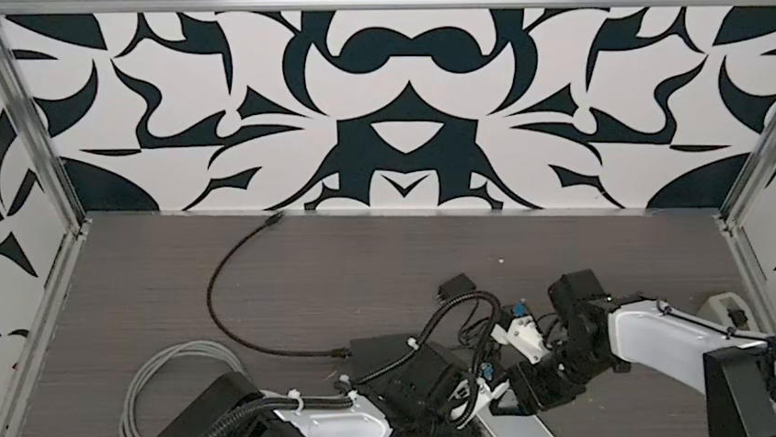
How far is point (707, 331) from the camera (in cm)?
63.1
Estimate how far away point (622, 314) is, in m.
0.737
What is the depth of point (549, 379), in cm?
88.4
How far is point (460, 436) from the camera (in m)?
0.868
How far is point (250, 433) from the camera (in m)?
0.571
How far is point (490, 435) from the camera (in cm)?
94.9
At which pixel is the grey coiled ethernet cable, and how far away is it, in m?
(145, 370), 1.016 m
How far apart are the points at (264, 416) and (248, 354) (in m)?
0.486
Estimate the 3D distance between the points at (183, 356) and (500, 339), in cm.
46.5
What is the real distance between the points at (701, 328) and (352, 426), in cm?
33.4
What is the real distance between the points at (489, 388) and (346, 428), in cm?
27.9
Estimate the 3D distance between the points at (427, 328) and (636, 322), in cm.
22.2
